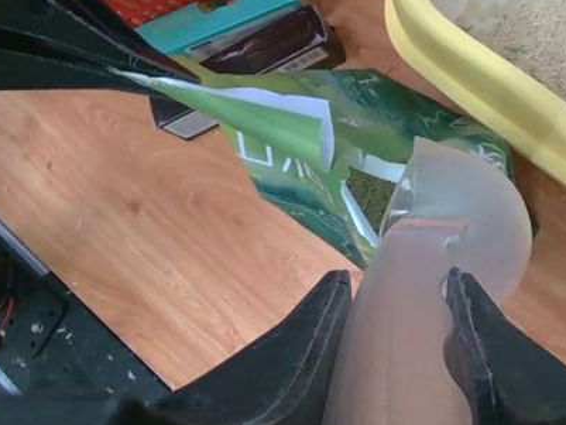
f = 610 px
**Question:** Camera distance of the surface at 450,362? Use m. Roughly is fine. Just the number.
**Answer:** 0.10

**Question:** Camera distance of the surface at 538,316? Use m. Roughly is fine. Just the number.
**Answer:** 0.46

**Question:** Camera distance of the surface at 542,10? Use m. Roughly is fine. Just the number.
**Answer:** 0.48

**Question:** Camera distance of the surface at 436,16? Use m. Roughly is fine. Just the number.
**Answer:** 0.38

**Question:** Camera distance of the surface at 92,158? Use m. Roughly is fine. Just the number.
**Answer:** 0.71

